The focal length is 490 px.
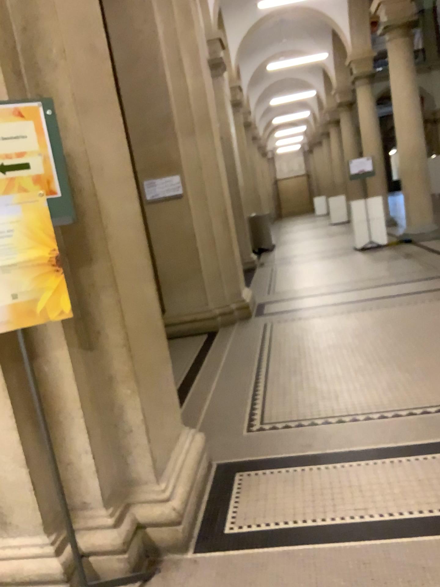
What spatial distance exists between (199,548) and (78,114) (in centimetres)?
183

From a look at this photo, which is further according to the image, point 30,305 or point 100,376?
point 100,376

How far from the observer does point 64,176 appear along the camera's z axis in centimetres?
165

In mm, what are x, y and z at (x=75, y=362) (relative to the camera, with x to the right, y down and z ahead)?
(-564, 274, 1917)

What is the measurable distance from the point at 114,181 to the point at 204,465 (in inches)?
59.9

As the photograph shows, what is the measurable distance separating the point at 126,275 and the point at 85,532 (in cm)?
105

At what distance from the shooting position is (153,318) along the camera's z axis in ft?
7.80

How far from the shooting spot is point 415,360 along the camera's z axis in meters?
3.72

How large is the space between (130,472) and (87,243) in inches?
39.4

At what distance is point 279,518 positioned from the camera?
2154 millimetres

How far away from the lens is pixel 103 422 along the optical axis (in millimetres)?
2076

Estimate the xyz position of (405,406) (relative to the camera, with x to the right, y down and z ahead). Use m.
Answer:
(1.12, 0.69, 3.00)

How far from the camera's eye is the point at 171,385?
2.63m

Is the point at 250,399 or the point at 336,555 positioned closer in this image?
the point at 336,555

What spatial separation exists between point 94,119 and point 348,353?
9.48ft

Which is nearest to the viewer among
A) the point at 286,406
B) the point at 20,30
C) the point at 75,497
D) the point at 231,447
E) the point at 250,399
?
the point at 20,30

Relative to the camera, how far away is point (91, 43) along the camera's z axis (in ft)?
6.78

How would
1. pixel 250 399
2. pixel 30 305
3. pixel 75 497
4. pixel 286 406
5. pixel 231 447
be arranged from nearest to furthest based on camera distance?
pixel 30 305 < pixel 75 497 < pixel 231 447 < pixel 286 406 < pixel 250 399

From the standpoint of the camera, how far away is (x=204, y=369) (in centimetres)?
435

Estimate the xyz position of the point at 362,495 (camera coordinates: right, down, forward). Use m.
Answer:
(0.63, 0.91, 2.22)

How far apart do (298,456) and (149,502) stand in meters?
0.91

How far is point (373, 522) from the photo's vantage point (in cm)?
202

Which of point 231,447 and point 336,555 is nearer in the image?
point 336,555
